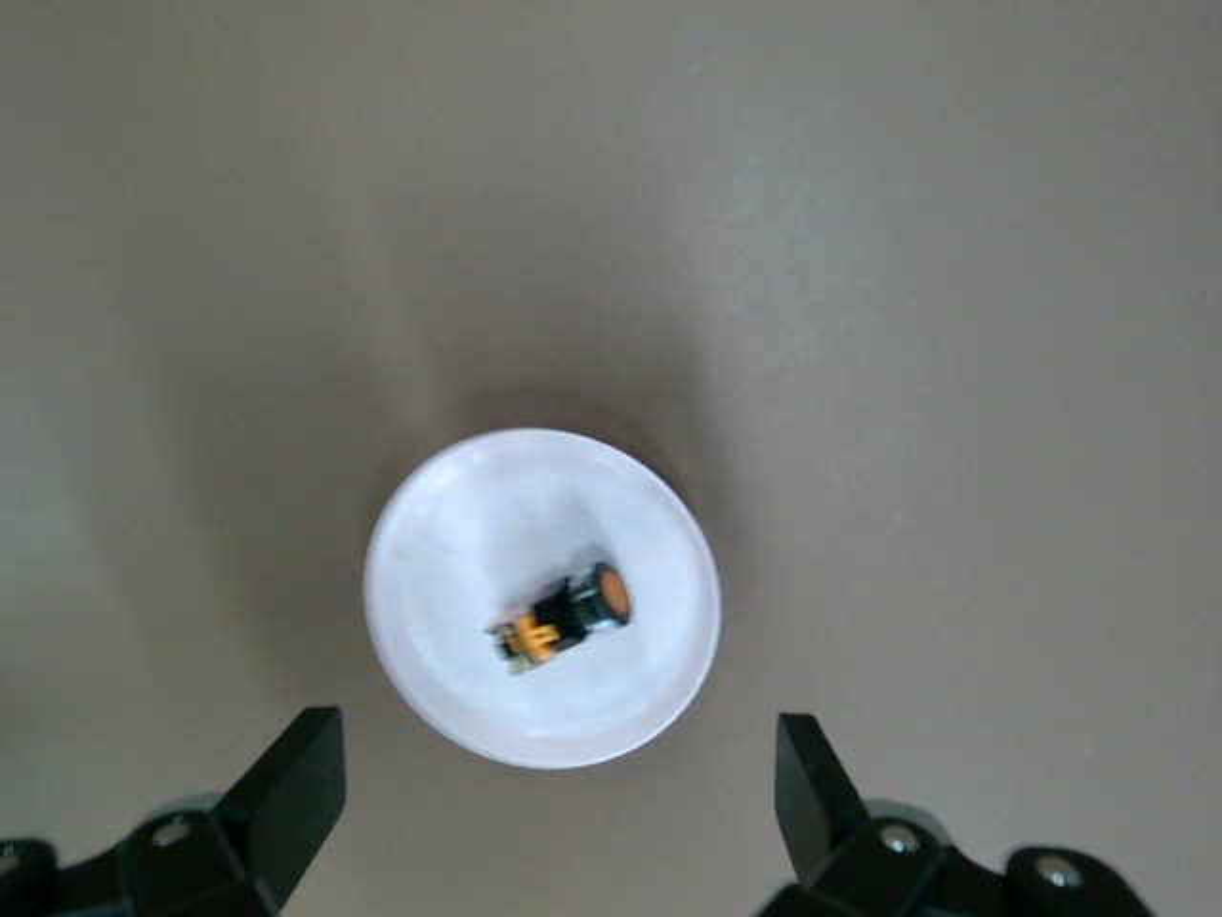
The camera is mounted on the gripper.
> Measure the width of the white plate at (506, 511) from the image.
Around 18.8 cm
> what is distance of the white plate at (506, 511) to the camera
Around 39.4 cm
